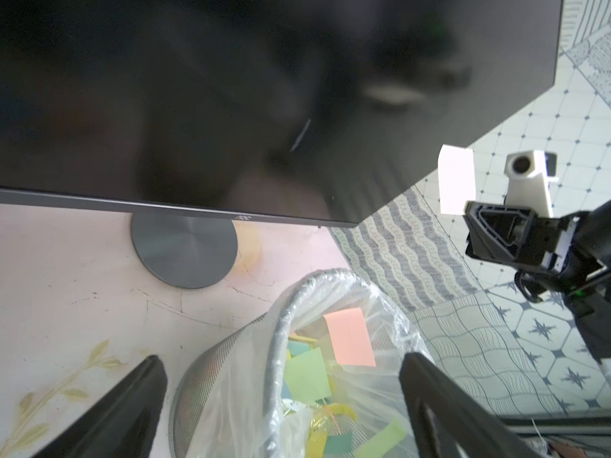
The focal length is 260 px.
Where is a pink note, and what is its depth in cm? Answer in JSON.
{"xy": [346, 321], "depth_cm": 32.0}
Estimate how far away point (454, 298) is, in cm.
68.8
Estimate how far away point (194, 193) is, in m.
0.27
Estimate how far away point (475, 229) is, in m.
0.33
